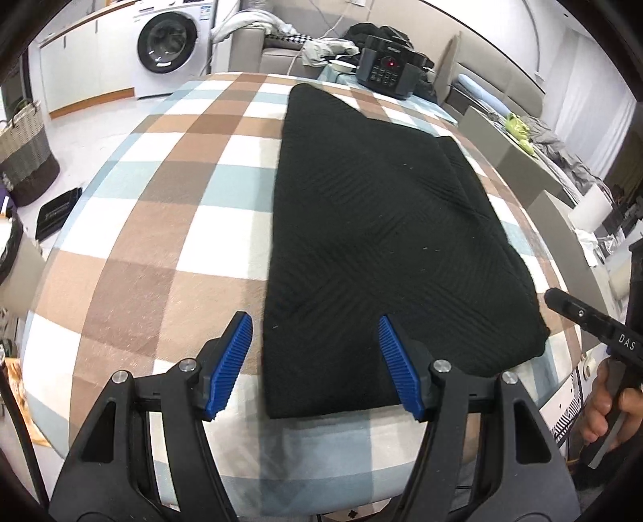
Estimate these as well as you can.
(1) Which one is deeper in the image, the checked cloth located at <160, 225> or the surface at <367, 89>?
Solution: surface at <367, 89>
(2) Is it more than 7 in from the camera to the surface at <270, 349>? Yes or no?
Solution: No.
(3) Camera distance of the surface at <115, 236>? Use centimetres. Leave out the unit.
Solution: 16.8
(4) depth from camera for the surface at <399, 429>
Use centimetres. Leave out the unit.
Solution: 13.0
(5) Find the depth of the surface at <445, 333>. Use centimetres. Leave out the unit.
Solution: 16.2
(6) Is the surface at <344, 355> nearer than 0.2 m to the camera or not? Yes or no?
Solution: Yes.
